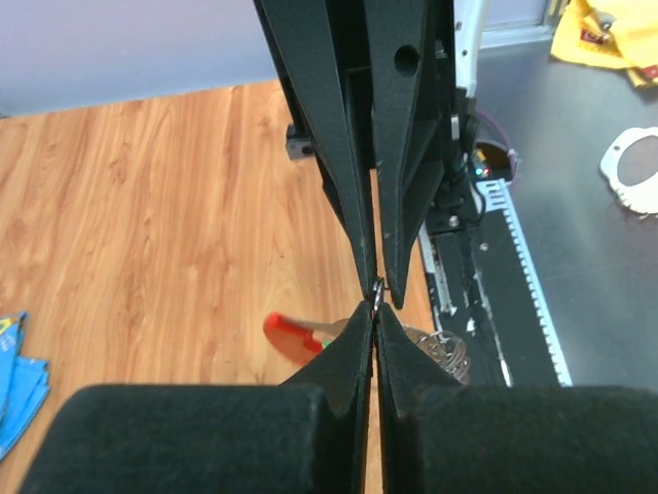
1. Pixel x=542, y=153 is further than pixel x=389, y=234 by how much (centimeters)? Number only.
45.5
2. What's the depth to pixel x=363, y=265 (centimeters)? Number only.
15.4
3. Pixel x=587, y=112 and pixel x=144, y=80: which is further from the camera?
pixel x=144, y=80
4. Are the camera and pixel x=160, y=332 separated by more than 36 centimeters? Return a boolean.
True
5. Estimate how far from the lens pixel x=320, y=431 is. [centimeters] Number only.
4.0
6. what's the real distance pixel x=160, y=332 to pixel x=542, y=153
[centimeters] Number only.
55.8
